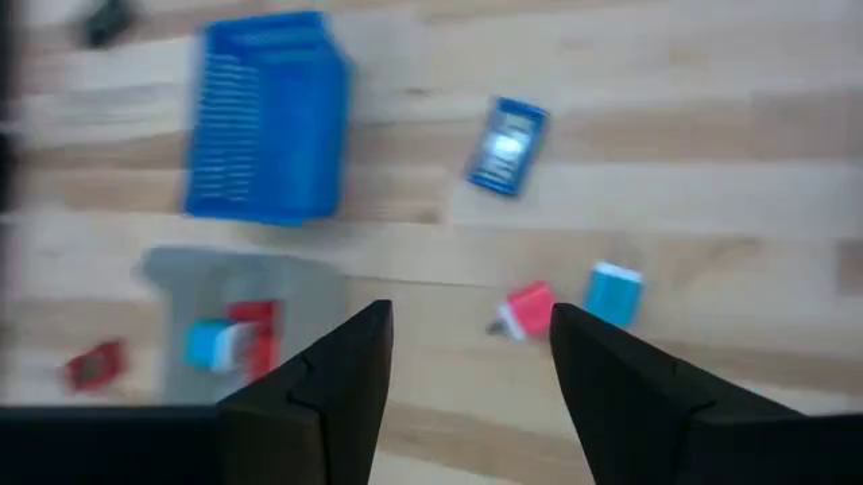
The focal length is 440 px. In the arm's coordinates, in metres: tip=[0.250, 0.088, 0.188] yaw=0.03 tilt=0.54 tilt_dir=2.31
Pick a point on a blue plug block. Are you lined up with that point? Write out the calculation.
Blue plug block: pixel (612, 294)
Spot straight below the gripper: (557, 284)
Error right in the picture ≈ 0.036 m
Error up in the picture ≈ -0.004 m
Picture right, in the arm's axes = (cos(yaw), sin(yaw)) = (cos(0.03), sin(0.03)) = (1.000, 0.030)
Picture up, in the arm's axes = (-sin(yaw), cos(yaw)) = (-0.030, 1.000)
Move = error right × picture right + error up × picture up = 0.036 × (1.000, 0.030) + (-0.004) × (-0.030, 1.000) = (0.036, -0.003) m
New position = tip + move = (0.250, 0.088) + (0.036, -0.003) = (0.286, 0.085) m
Length of the move = √(0.036² + (-0.003)²) = 0.036 m
Lined up (within 0.02 m)? 0.036 ≥ 0.02, so no
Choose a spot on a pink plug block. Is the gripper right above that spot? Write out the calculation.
Pink plug block: pixel (526, 309)
Spot straight below the gripper: (557, 284)
Error right in the picture ≈ -0.015 m
Error up in the picture ≈ -0.015 m
Picture right, in the arm's axes = (cos(yaw), sin(yaw)) = (cos(0.03), sin(0.03)) = (1.000, 0.030)
Picture up, in the arm's axes = (-sin(yaw), cos(yaw)) = (-0.030, 1.000)
Move = error right × picture right + error up × picture up = -0.015 × (1.000, 0.030) + (-0.015) × (-0.030, 1.000) = (-0.015, -0.015) m
New position = tip + move = (0.250, 0.088) + (-0.015, -0.015) = (0.235, 0.073) m
Length of the move = √((-0.015)² + (-0.015)²) = 0.021 m
Lined up (within 0.02 m)? 0.021 ≥ 0.02, so no
